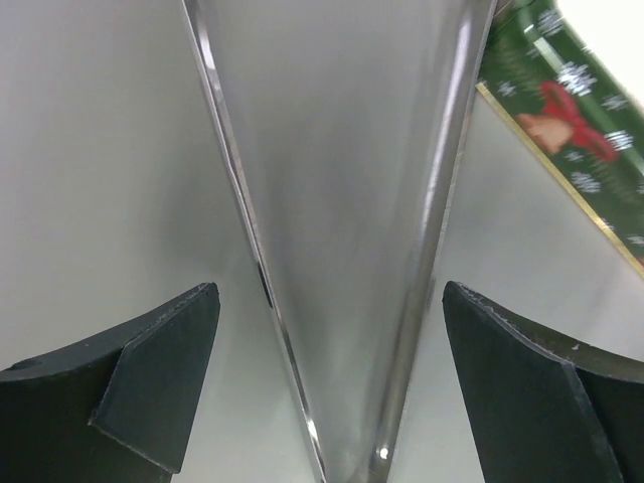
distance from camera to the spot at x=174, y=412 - 11.0cm
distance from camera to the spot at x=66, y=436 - 6.6cm
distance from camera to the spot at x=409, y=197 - 16.4cm
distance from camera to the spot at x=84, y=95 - 15.1cm
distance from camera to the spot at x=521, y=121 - 15.6cm
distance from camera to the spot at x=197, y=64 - 15.3cm
